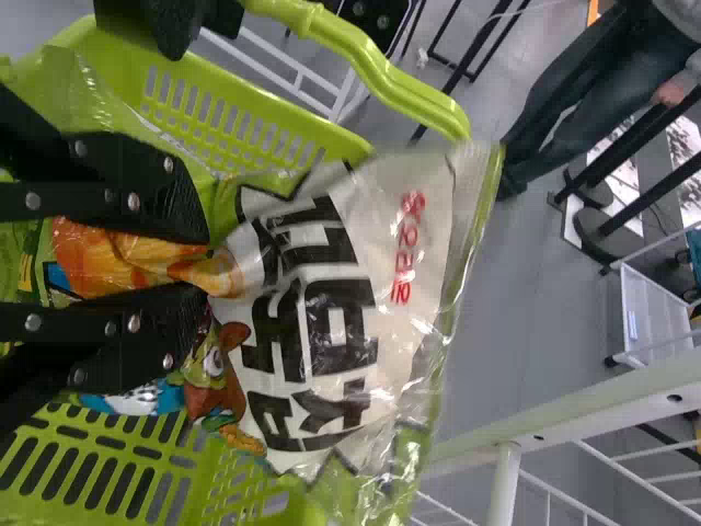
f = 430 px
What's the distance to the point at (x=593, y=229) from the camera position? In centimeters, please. The camera is 210.0 cm from the point at (x=593, y=229).
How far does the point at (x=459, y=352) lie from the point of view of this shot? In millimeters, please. The point at (x=459, y=352) sits about 1473 mm away.
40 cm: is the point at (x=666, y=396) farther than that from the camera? nope
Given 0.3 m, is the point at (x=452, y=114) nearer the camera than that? yep
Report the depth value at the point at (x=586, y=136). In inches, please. The point at (x=586, y=136) sits about 63.5 in away.
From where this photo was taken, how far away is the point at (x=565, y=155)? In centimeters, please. It's roughly 171.0 cm from the lens.
